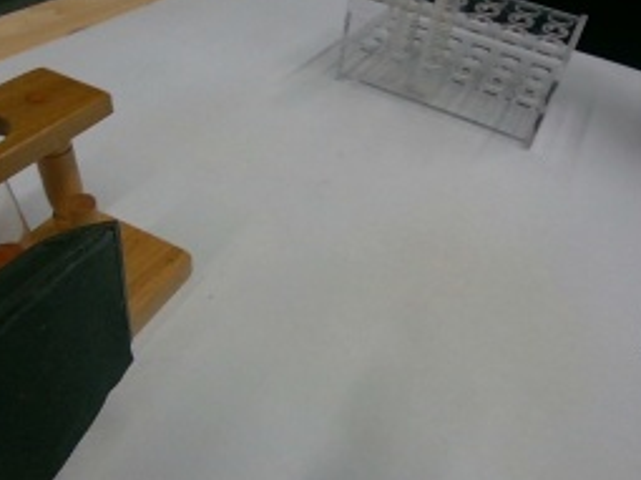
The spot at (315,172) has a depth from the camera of 0.330 meters.
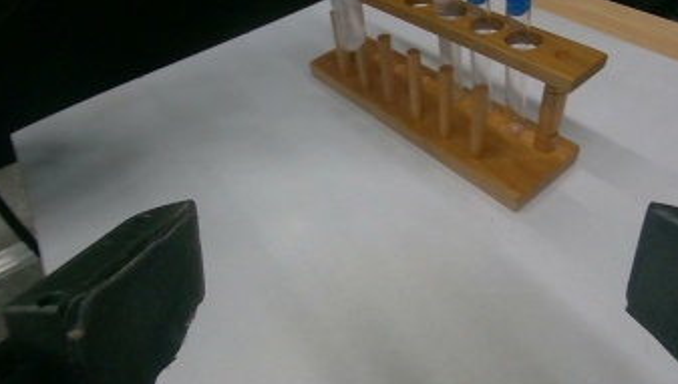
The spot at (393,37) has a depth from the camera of 0.443 meters.
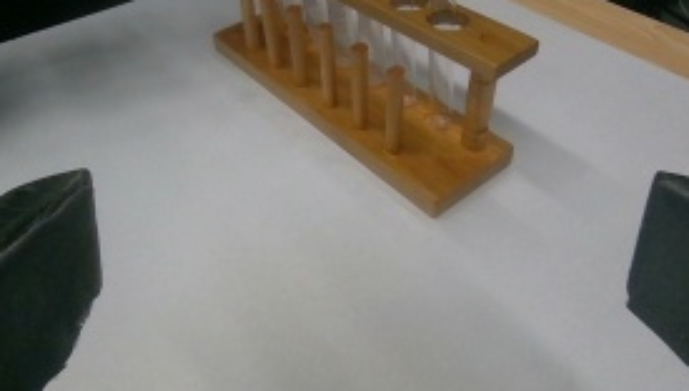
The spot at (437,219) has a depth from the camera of 0.308 meters.
